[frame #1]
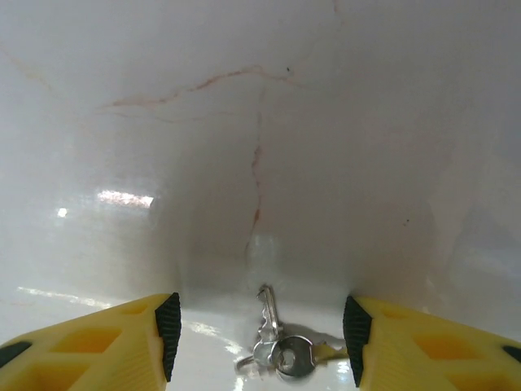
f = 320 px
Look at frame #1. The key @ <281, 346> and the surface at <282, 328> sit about 6 millimetres from each other.
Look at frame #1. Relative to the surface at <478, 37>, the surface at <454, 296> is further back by 24 millimetres.
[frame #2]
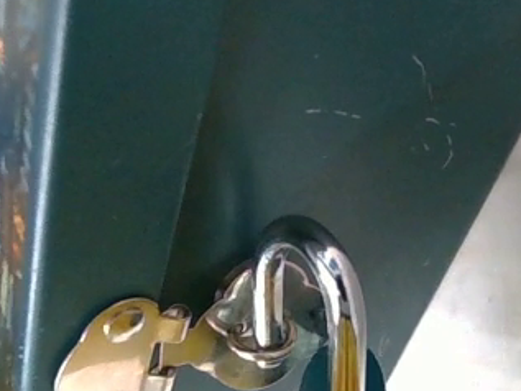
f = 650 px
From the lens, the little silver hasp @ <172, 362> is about 93 millimetres away.
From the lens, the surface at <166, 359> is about 92 millimetres away.
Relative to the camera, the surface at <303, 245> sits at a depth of 79 millimetres.
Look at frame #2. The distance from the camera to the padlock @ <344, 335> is 75 millimetres.
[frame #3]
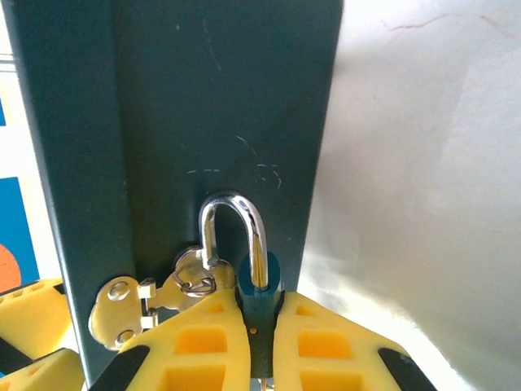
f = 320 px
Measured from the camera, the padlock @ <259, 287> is 77 millimetres away.
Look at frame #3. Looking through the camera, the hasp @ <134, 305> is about 85 millimetres away.
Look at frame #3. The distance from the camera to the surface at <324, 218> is 106 millimetres.
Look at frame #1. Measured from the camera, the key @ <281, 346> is 99 millimetres away.
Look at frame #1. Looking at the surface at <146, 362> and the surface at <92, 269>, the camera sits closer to the surface at <146, 362>.
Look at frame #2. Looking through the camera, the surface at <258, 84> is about 78 millimetres away.
